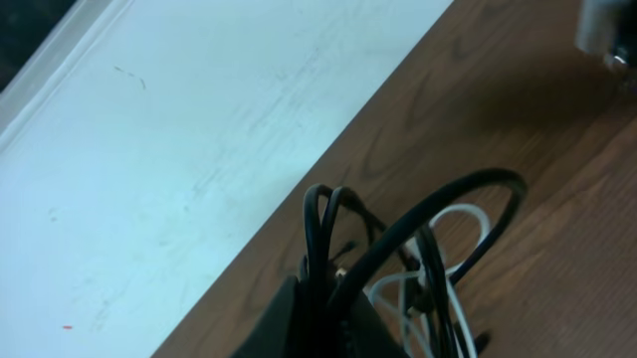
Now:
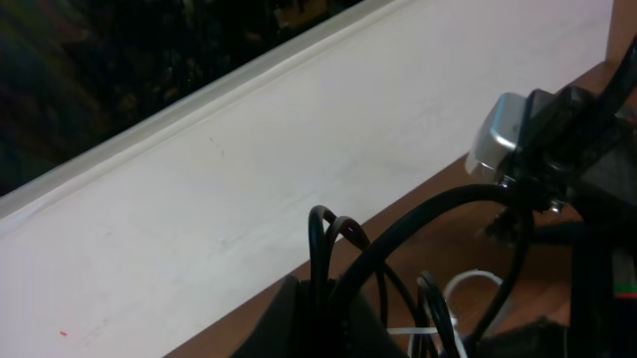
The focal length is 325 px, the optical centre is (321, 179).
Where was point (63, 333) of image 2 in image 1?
[67, 327]
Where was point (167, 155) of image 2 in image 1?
[71, 106]
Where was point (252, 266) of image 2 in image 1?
[239, 204]
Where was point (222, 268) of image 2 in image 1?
[206, 215]
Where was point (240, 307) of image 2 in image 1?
[244, 248]
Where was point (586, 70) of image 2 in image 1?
out of view
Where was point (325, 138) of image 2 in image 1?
[268, 27]
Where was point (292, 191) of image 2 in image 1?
[251, 107]
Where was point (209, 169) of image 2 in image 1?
[135, 109]
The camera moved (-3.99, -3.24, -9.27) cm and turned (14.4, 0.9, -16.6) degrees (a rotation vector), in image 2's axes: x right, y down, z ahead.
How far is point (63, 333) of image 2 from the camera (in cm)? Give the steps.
Match in image 1: (67, 327)
Lens distortion: small
With the camera's turn undone = (67, 327) rotated by (-14.4, -0.9, 16.6) degrees = (-25, 344)
Parallax in x = -25 - 63 = -88 px
Pixels from centre = -25 - 321 = -346 px
Depth = (focal length * move right - pixels from centre * move ahead) / parallax = (325 * (-3.99) - (-346) * (-9.27)) / (-88) = (-1296.75 - 3207.42) / (-88) = -4504.17 / (-88) = 51.2 cm
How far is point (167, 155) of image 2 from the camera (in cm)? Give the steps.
Match in image 1: (71, 106)
Lens distortion: small
With the camera's turn undone = (71, 106) rotated by (-14.4, -0.9, 16.6) degrees = (94, 121)
Parallax in x = 94 - 167 = -73 px
Pixels from centre = 94 - 321 = -227 px
Depth = (focal length * move right - pixels from centre * move ahead) / parallax = (325 * (-3.99) - (-227) * (-9.27)) / (-73) = (-1296.75 - 2104.29) / (-73) = -3401.04 / (-73) = 46.6 cm
